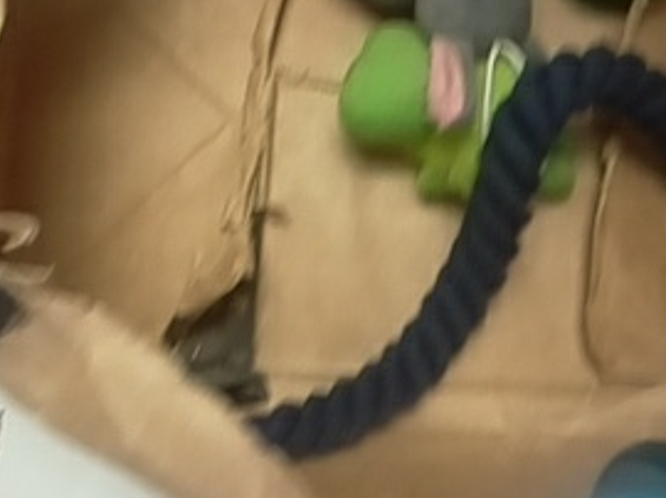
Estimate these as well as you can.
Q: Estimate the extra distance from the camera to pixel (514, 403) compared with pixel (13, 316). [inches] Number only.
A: 4.7
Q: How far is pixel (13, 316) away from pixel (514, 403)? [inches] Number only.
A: 6.6
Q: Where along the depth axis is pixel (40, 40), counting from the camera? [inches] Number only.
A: 10.4
